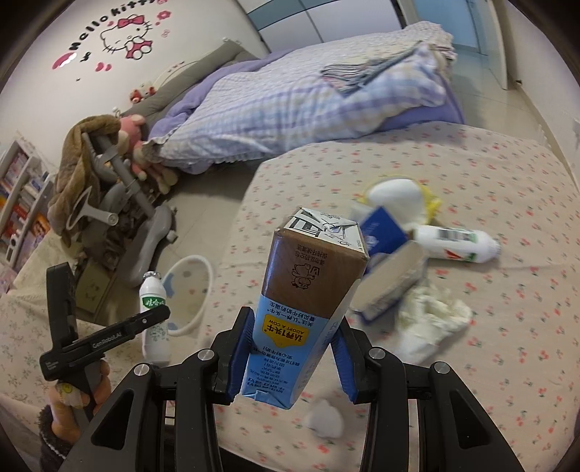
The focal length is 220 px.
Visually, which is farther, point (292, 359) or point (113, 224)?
point (113, 224)

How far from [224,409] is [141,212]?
68.72 inches

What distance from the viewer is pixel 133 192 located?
1084 mm

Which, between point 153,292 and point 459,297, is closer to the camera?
point 459,297

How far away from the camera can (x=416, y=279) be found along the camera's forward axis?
20.2 cm

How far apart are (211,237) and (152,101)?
1370 millimetres

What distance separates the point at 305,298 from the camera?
0.267 feet

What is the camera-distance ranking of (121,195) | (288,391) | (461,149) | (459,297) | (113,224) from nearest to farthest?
(288,391)
(459,297)
(461,149)
(113,224)
(121,195)

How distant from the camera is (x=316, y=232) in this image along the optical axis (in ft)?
0.26

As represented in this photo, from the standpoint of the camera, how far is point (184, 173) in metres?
1.56

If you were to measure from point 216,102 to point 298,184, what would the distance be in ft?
3.26

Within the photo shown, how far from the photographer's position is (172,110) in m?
1.17

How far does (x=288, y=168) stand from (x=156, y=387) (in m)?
0.47

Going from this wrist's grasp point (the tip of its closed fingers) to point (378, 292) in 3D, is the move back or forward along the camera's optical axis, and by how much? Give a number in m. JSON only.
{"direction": "forward", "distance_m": 0.066}

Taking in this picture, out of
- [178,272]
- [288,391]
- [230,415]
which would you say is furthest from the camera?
[178,272]

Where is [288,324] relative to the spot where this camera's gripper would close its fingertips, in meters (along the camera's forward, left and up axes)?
(-0.043, 0.002, 0.009)

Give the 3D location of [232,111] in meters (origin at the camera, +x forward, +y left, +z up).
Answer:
(0.665, 0.214, 0.519)

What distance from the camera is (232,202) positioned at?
1.09 m

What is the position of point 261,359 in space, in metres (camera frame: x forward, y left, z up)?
(0.097, 0.014, -0.049)

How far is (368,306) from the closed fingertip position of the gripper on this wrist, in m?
0.10

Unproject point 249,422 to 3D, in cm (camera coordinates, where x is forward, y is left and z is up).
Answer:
(22.6, 5.5, -21.3)

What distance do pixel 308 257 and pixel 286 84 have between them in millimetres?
668

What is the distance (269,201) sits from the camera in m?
0.44

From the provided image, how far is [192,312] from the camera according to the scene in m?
0.54

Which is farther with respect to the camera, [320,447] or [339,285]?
[320,447]

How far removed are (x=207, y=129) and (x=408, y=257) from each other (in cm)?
92.1

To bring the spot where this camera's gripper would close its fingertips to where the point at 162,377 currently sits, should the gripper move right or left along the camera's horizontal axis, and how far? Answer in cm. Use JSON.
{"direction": "left", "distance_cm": 4.9}
